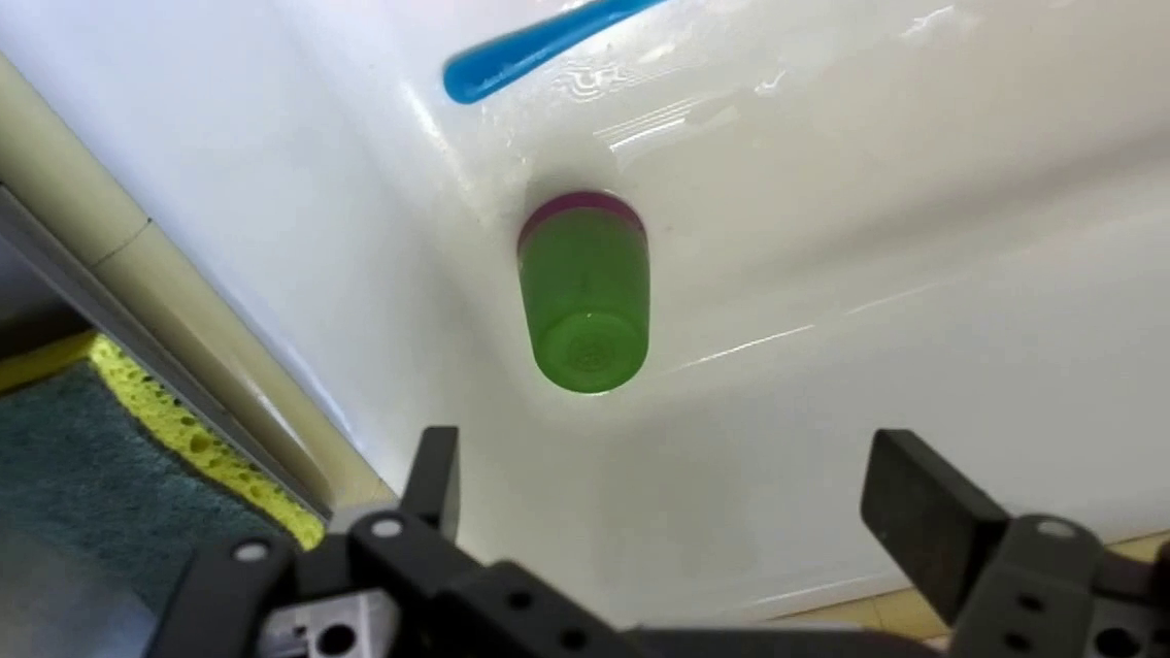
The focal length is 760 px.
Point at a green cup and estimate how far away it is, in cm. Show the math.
Position in the image: (580, 235)
Endpoints: (581, 192), (589, 392)
Span in pixels = √((589 − 581)² + (392 − 192)²) = 200 px
True span ≈ 11.1 cm
Distance from the camera = focal length × true span / span in pixels = 760 × 11.1 / 200 = 42.2 cm
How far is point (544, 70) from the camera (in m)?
0.369
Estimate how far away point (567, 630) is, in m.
0.087
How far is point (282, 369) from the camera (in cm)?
31.5
